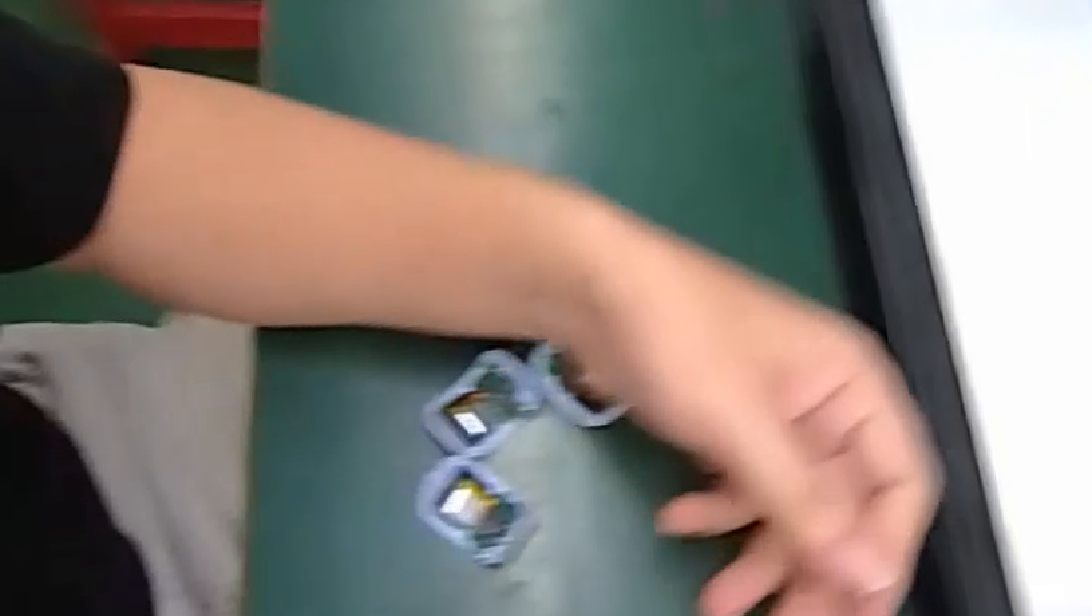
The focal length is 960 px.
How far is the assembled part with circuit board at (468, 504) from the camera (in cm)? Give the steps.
Edge pixels: (428, 471), (521, 550)
True size ≈ 4.8 cm
Size in the image = √((521 - 428)² + (550 - 471)²) = 122 px
Depth = focal length · true size / size in the image = 960 · 4.8 / 122 = 37.8 cm
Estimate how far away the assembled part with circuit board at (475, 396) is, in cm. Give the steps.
Edge pixels: (438, 447), (531, 368)
True size ≈ 5.0 cm
Size in the image = √((531 - 438)² + (447 - 368)²) = 122 px
Depth = focal length · true size / size in the image = 960 · 5.0 / 122 = 39.3 cm
